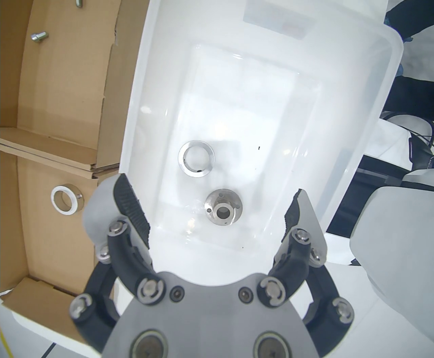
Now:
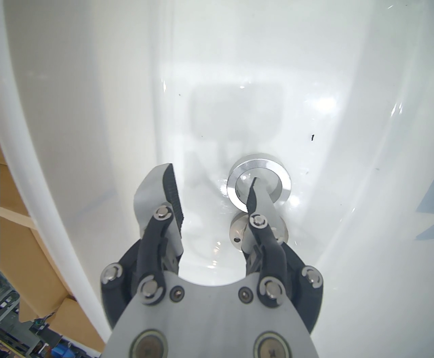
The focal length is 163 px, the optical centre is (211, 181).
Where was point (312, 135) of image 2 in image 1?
[258, 146]
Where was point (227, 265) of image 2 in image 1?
[198, 236]
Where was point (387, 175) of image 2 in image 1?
[299, 175]
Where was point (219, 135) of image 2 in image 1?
[208, 138]
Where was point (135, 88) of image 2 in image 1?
[164, 101]
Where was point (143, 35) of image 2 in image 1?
[176, 75]
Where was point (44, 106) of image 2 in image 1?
[92, 95]
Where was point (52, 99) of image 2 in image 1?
[100, 93]
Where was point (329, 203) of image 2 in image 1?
[267, 190]
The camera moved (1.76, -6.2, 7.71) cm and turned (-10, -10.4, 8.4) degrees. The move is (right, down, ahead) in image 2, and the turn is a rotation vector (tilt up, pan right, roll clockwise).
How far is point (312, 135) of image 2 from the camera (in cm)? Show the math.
Match in image 1: (258, 146)
Lens distortion: small
With the camera's turn undone = (258, 146) rotated by (10, 10.4, -8.4) degrees = (287, 101)
Shift in y = 101 − 135 = -34 px
Pixels from centre = 101 − 181 = -80 px
Depth = (focal length × move down − pixels from centre × move ahead) ÷ shift = (163 × (-6.2) − (-80) × 7.71) ÷ (-34) = (-1010.6 − (-616.8)) ÷ (-34) = -393.8 ÷ (-34) = 11.6 cm
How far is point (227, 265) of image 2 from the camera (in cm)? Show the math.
Match in image 1: (198, 236)
Lens distortion: small
With the camera's turn undone = (198, 236) rotated by (10, 10.4, -8.4) degrees = (233, 205)
Shift in y = 205 − 265 = -60 px
Pixels from centre = 205 − 181 = 24 px
Depth = (focal length × move down − pixels from centre × move ahead) ÷ shift = (163 × (-6.2) − 24 × 7.71) ÷ (-60) = (-1010.6 − 185.04) ÷ (-60) = -1195.64 ÷ (-60) = 19.9 cm
